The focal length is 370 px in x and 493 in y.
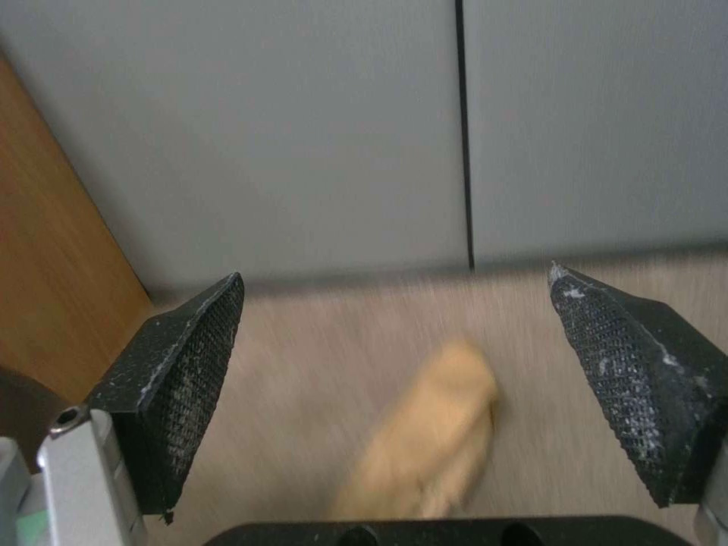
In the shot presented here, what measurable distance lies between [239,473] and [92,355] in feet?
0.963

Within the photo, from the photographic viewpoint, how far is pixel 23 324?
446 mm

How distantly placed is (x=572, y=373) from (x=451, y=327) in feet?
0.463

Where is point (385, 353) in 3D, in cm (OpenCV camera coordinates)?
(2.5, 7.6, 47.0)

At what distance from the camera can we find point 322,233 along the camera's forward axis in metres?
0.469

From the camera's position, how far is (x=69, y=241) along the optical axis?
1.629ft

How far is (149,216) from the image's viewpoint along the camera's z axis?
0.502 metres

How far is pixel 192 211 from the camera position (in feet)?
1.583

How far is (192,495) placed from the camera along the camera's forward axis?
1.327 ft

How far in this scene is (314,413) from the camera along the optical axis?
437 mm

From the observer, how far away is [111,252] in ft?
1.827

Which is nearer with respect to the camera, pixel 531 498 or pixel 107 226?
pixel 531 498

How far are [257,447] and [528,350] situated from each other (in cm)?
33.1

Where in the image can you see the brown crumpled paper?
[429, 433]

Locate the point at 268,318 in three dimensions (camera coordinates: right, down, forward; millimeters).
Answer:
(-142, 49, 538)

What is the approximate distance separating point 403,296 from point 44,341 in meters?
0.470
